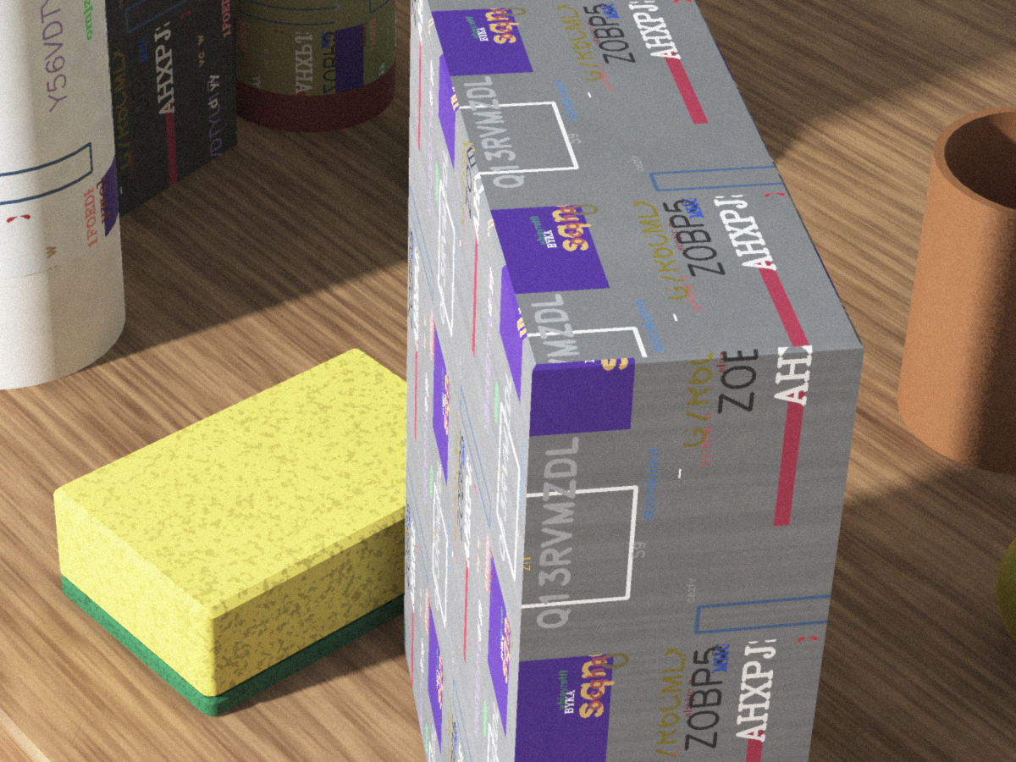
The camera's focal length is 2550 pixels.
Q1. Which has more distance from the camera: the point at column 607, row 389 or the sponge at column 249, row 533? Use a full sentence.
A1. In terms of distance to the camera, between the sponge at column 249, row 533 and the point at column 607, row 389 the larger belongs to the sponge at column 249, row 533.

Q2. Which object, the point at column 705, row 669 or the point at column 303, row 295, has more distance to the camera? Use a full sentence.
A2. Of the two, the point at column 705, row 669 and the point at column 303, row 295, the farther is the point at column 303, row 295.

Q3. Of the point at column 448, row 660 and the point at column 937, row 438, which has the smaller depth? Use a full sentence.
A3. Comparing how far the point at column 448, row 660 and the point at column 937, row 438 are from the camera, the nearer is the point at column 448, row 660.

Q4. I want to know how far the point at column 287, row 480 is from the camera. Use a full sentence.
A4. The point at column 287, row 480 is at a depth of 68.5 cm.

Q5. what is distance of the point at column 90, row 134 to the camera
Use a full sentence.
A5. From the lens, the point at column 90, row 134 is about 74.8 cm away.

